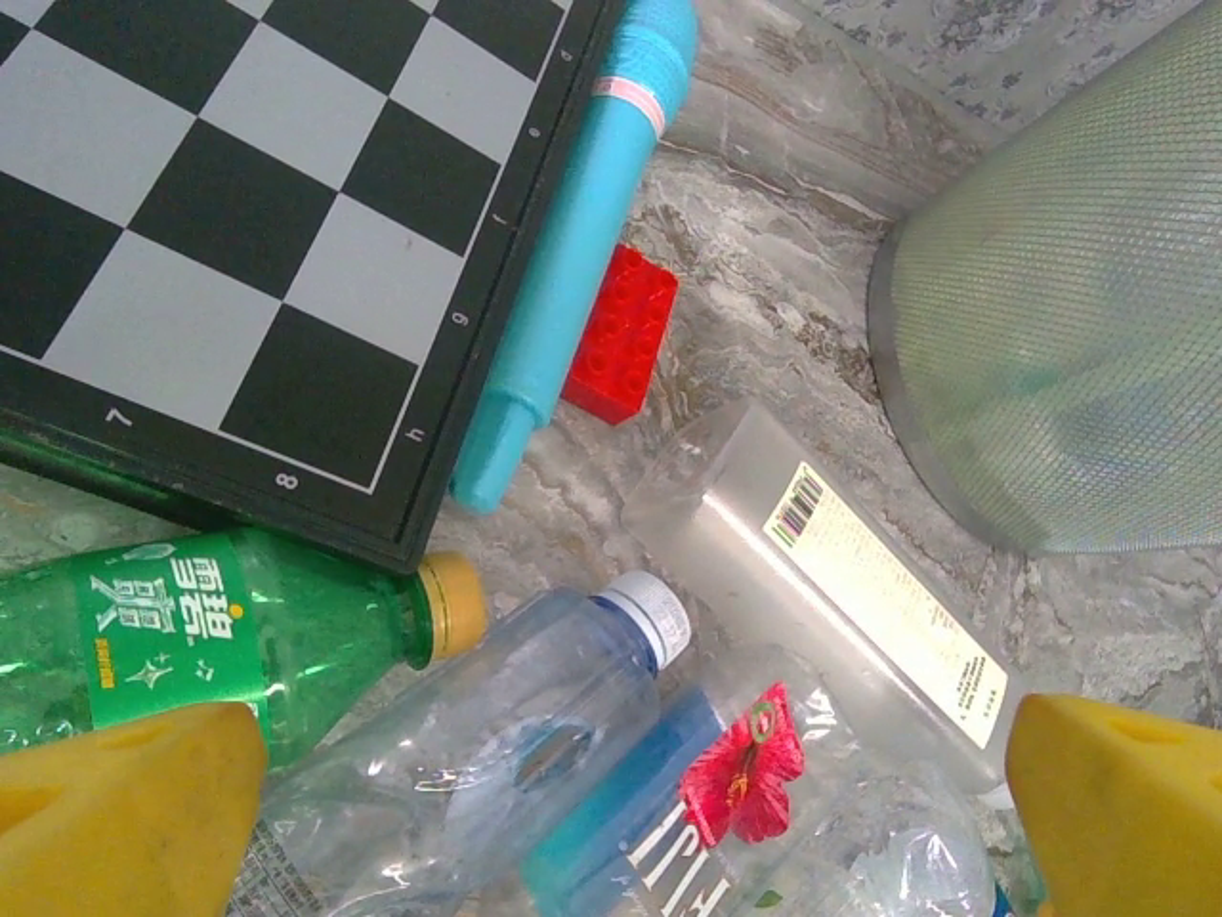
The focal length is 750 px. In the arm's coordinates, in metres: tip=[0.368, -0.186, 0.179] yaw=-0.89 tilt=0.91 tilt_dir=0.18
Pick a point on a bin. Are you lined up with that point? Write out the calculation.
Bin: pixel (1070, 306)
Where the gripper would land if it went straight down: (387, 722)
Error right in the picture ≈ 0.232 m
Error up in the picture ≈ 0.152 m
Picture right, in the arm's axes = (cos(yaw), sin(yaw)) = (cos(-0.89), sin(-0.89)) = (0.629, -0.777)
Picture up, in the arm's axes = (-sin(yaw), cos(yaw)) = (0.777, 0.629)
Move = error right × picture right + error up × picture up = 0.232 × (0.629, -0.777) + 0.152 × (0.777, 0.629) = (0.264, -0.085) m
New position = tip + move = (0.368, -0.186) + (0.264, -0.085) = (0.632, -0.271) m
Length of the move = √(0.264² + (-0.085)²) = 0.277 m
Lined up (within 0.02 m)? 0.277 ≥ 0.02, so no
